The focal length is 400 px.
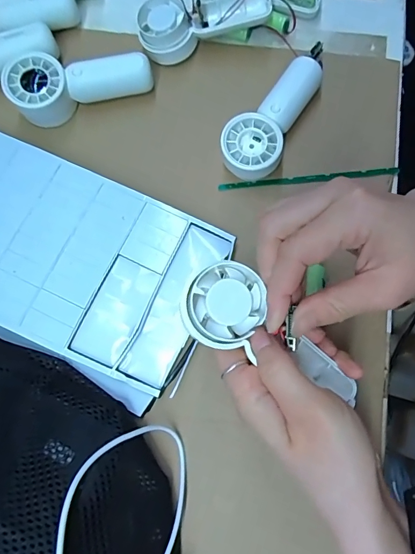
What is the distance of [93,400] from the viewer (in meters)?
0.282

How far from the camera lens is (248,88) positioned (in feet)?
1.190

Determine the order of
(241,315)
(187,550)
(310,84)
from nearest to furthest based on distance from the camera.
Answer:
(241,315)
(187,550)
(310,84)

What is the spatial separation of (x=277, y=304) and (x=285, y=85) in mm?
201

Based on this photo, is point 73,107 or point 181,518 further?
point 73,107

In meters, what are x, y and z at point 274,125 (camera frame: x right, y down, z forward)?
(0.052, -0.116, 0.303)

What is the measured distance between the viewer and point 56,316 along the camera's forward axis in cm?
29.7

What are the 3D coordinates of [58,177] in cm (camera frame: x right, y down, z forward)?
(-11.3, -7.7, 31.9)

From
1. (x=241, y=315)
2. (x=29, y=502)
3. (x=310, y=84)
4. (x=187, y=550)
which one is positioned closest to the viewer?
(x=241, y=315)

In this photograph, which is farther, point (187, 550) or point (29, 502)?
point (187, 550)

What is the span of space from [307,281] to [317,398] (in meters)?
0.060

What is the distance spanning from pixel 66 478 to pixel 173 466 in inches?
2.91

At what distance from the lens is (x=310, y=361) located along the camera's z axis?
0.230 meters

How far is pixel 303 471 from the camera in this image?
0.191m

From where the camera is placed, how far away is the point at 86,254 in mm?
305

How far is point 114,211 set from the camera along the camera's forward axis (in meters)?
0.310

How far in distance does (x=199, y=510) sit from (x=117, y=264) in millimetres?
184

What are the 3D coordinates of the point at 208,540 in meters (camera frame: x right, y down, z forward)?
(0.002, 0.182, 0.282)

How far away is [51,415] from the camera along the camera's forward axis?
27.1cm

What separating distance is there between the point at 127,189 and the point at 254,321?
0.527 feet

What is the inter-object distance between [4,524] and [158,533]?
9.6 centimetres

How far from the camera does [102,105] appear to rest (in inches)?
13.65

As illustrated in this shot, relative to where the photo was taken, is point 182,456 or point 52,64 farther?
point 52,64
